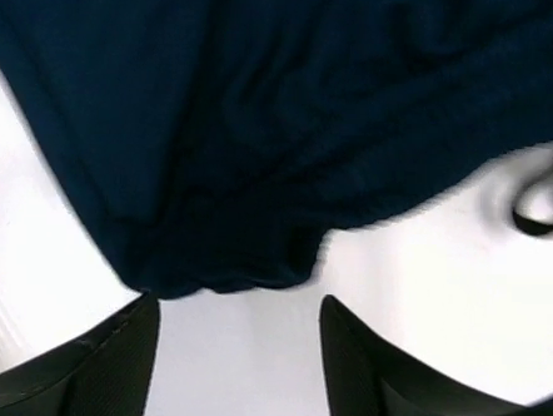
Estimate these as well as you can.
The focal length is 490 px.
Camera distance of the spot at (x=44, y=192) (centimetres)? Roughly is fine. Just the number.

19

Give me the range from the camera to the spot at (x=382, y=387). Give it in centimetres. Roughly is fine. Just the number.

8

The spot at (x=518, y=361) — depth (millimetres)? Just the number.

260

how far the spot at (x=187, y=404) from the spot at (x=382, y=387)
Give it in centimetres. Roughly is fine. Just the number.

19

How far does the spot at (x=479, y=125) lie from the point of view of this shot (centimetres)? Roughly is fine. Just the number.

19

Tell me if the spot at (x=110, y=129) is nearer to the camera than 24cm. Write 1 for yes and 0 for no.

1

